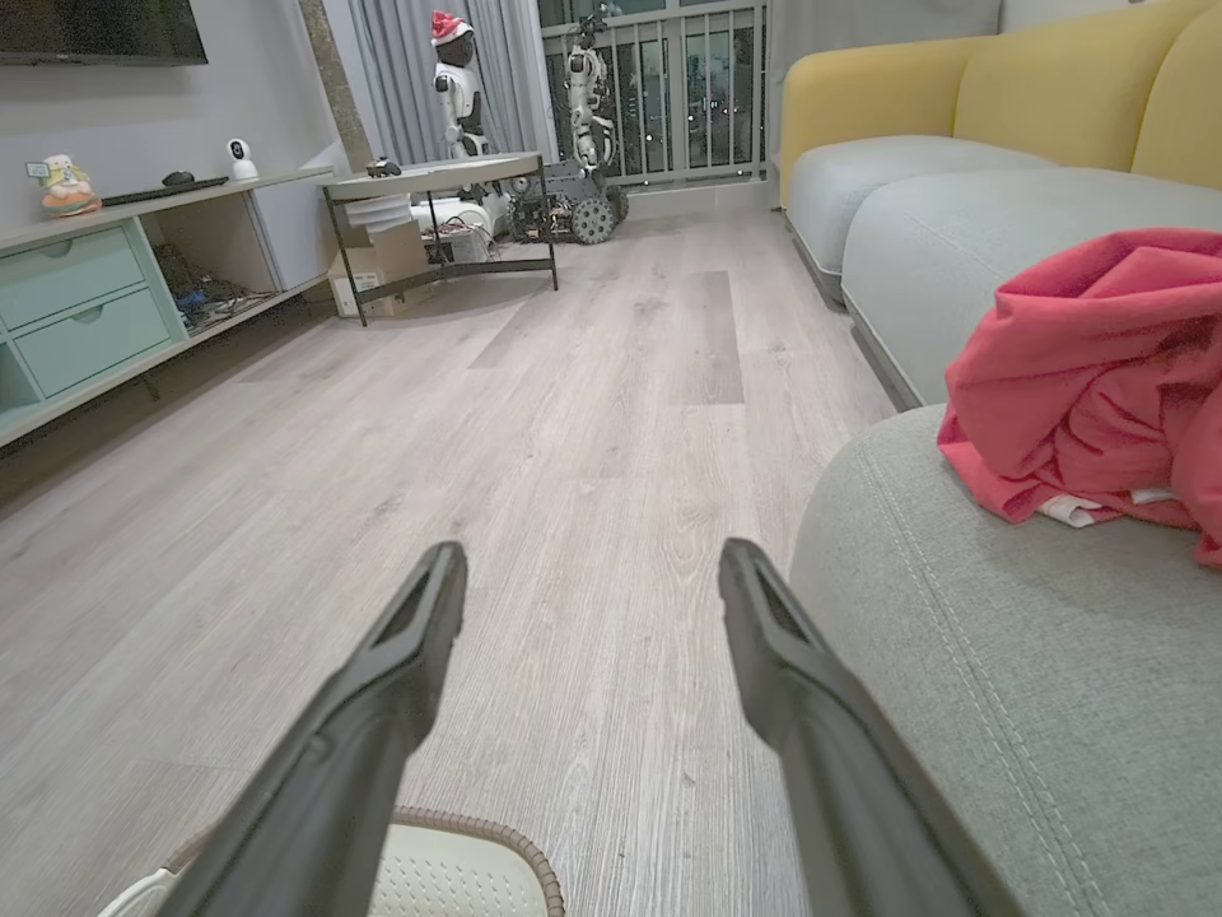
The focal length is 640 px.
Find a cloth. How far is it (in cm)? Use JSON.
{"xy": [1184, 373], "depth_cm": 27.6}
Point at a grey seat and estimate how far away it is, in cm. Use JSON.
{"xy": [1139, 702], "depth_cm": 25.5}
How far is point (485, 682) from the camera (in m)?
0.774
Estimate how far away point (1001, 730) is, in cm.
27.0
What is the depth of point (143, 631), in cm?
94.6
